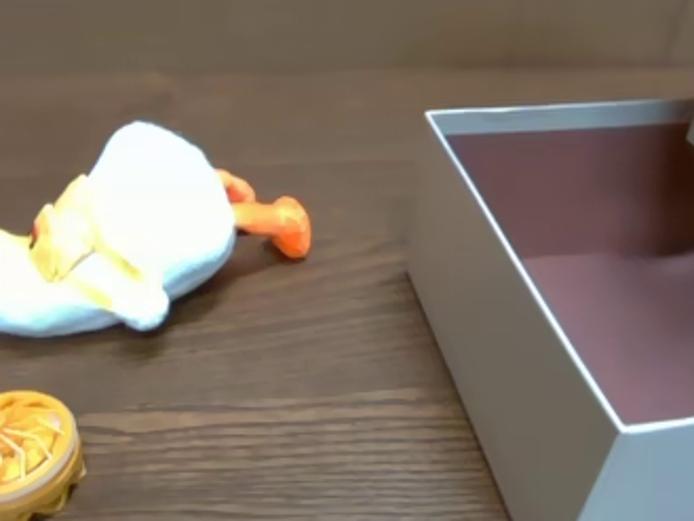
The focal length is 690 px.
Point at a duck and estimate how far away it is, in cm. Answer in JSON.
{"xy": [129, 243], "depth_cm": 30.3}
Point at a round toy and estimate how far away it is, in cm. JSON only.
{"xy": [7, 465], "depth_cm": 24.5}
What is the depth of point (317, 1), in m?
0.54
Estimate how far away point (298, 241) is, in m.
0.37
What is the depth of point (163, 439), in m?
0.29
